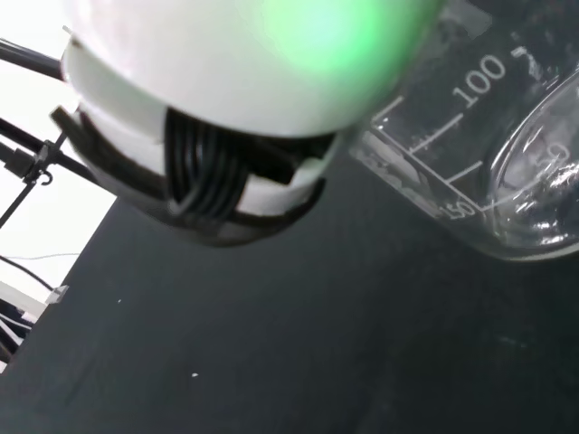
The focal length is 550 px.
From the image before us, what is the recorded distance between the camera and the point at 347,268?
0.640ft

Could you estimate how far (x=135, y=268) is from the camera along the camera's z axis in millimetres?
389

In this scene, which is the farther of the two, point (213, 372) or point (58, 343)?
point (58, 343)

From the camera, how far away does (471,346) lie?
13.6cm

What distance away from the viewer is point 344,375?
16.3 cm

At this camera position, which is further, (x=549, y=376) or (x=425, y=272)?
(x=425, y=272)

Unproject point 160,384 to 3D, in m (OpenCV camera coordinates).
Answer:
(-0.059, 0.075, 0.251)

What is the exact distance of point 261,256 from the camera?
0.252 metres

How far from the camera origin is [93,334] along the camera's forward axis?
1.213ft

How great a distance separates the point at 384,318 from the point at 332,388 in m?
0.026

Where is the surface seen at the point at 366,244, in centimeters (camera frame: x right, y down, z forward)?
(2.6, 0.9, 19.5)

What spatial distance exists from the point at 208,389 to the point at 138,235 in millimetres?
241

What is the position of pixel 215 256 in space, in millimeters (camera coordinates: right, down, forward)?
(-41, 21, 293)

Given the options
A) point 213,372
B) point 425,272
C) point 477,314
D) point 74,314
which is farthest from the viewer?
point 74,314

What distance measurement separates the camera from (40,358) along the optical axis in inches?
17.18

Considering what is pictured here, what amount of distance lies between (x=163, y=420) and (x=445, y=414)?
139 millimetres

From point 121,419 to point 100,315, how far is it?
0.457ft

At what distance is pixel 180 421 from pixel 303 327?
0.068m

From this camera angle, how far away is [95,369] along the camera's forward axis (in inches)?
12.91

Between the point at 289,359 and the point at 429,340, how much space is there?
0.190 feet

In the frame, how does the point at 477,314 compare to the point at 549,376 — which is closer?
the point at 549,376

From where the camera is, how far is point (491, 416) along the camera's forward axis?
121 mm

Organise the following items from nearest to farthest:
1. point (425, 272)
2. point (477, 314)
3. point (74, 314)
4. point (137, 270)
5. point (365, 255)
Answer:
point (477, 314)
point (425, 272)
point (365, 255)
point (137, 270)
point (74, 314)
